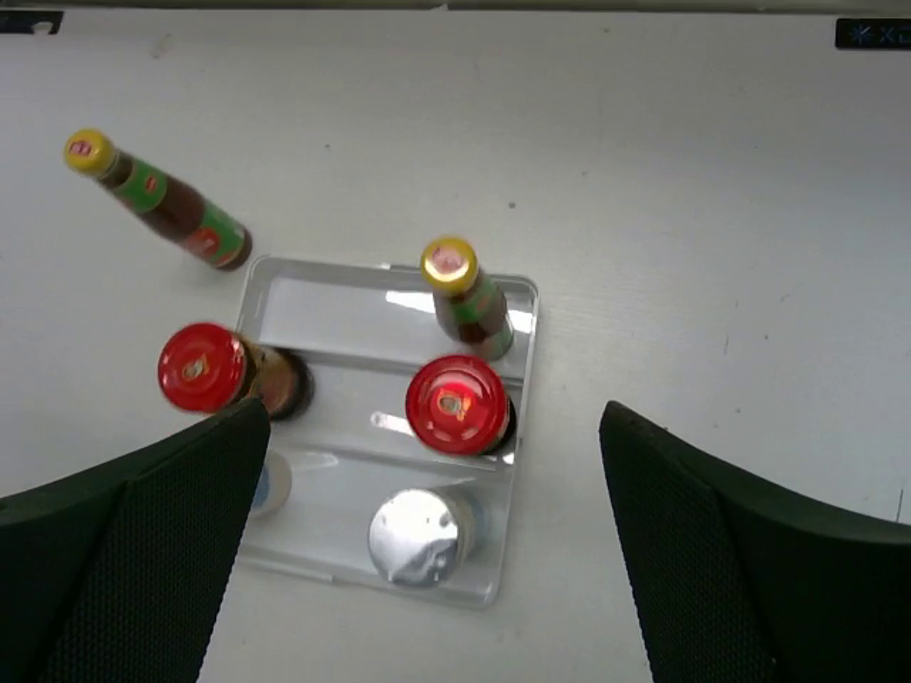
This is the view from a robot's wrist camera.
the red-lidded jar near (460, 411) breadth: 68 mm
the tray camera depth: 525 mm
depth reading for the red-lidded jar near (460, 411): 358 mm
